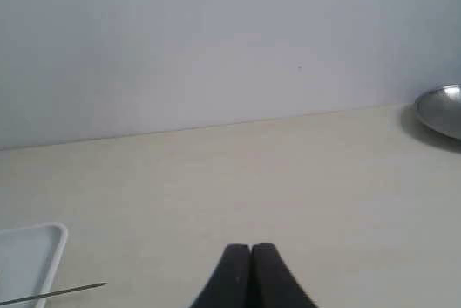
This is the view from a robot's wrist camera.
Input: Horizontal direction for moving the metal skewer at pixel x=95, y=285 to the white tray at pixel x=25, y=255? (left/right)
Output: Left
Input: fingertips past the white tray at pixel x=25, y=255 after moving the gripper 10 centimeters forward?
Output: Nope
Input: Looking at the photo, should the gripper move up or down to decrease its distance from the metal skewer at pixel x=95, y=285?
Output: Down
